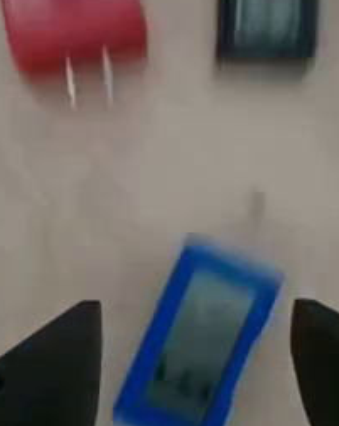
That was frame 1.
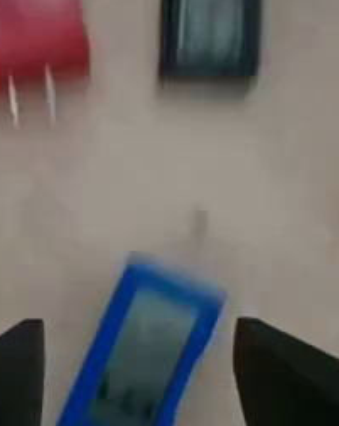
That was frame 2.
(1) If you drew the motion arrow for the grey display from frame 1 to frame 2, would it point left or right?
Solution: left
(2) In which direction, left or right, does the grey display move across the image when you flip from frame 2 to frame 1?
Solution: right
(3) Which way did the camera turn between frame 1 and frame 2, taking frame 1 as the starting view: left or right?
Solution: right
